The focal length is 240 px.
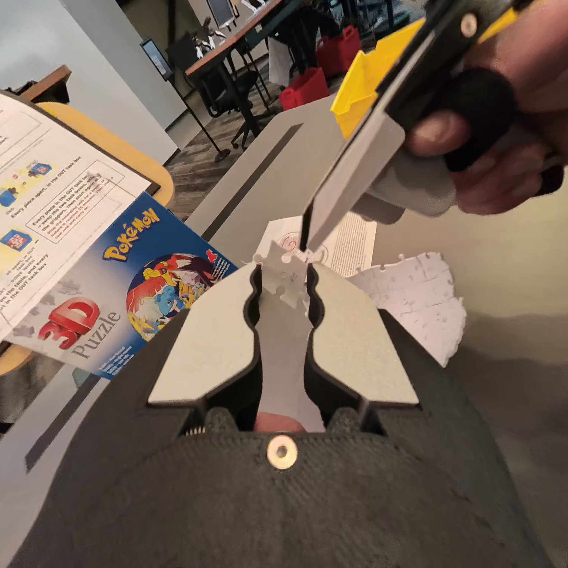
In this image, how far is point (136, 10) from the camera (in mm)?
4678

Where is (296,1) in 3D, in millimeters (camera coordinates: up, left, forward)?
(2485, -111, 2138)

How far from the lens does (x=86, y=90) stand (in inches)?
133.61

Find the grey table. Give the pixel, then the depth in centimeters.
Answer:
(494, 277), 23.5 centimeters

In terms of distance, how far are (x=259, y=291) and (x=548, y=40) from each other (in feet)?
0.515

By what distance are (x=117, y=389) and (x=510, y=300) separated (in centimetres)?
29.4

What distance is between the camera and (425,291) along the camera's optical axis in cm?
22.2

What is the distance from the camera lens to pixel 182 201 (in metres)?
3.002

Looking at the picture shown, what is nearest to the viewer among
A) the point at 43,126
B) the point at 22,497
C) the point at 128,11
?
the point at 43,126

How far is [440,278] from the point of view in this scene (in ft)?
0.671

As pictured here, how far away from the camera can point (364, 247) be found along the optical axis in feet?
1.089

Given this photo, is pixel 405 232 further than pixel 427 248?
Yes

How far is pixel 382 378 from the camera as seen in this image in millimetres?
67

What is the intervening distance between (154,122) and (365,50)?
343.0cm

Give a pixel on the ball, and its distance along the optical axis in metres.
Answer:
(413, 302), 0.233 metres

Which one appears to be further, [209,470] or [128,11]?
[128,11]

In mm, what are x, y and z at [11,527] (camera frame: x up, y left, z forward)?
(-362, 404, 358)

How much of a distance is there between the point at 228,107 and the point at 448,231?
298.4 cm

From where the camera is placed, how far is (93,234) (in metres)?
0.316
